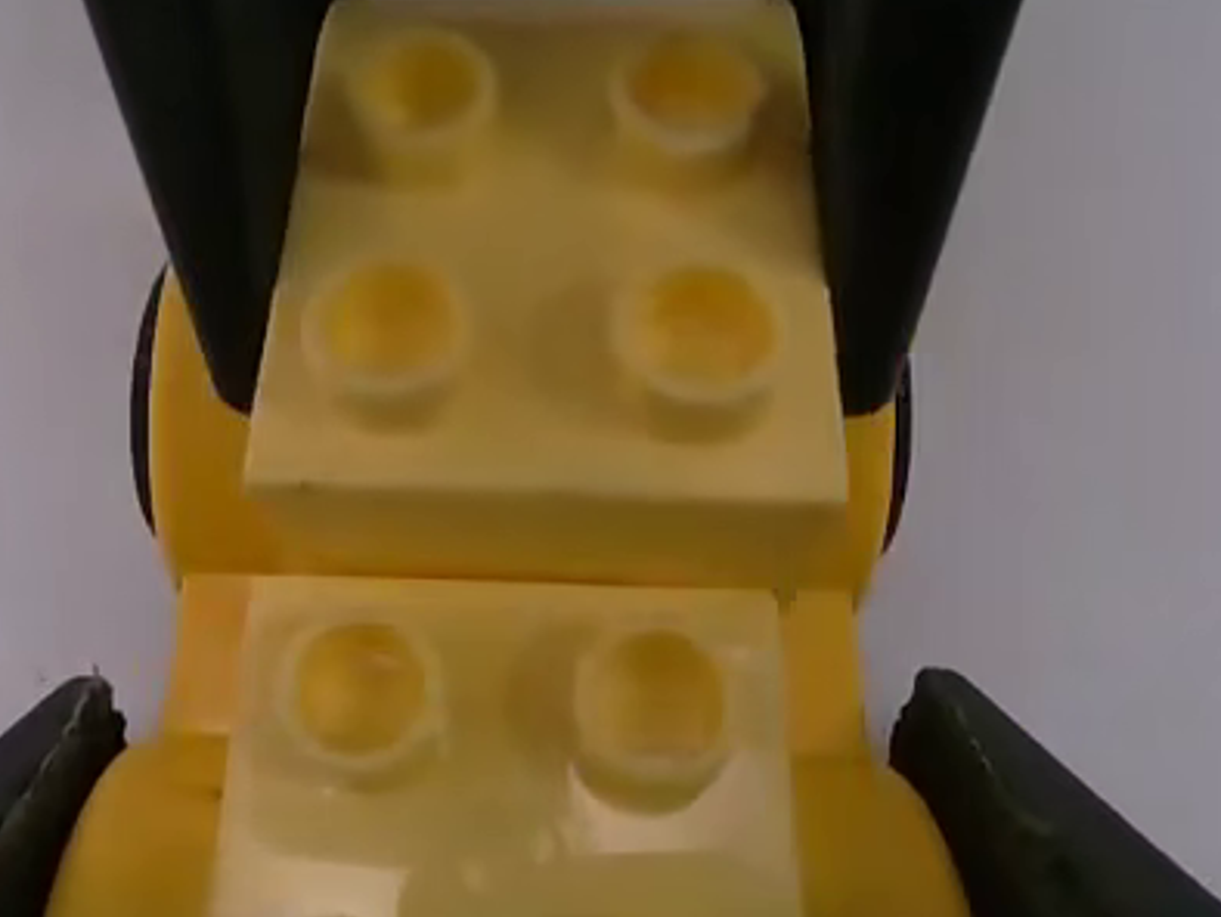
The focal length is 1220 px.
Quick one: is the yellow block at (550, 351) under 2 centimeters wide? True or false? false
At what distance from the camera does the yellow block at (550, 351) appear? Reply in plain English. That's 6.8 centimeters.
